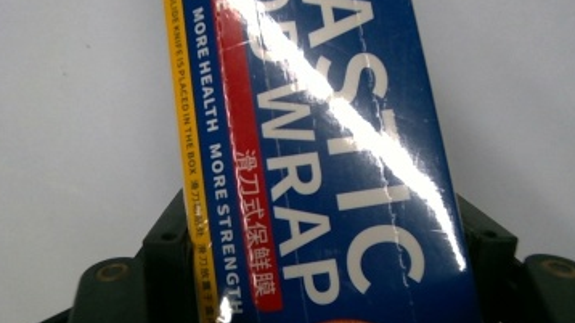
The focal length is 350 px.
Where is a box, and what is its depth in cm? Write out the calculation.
Location: (334, 277)
Edges: (185, 195), (446, 162)
Size in the image = √((446 − 185)² + (195 − 162)²) = 263 px
Physical size ≈ 5.3 cm
Depth = focal length × physical size ÷ size in the image = 350 × 5.3 ÷ 263 = 7.1 cm
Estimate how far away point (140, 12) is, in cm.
13.4
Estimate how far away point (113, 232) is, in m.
0.126
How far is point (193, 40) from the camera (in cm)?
7.4
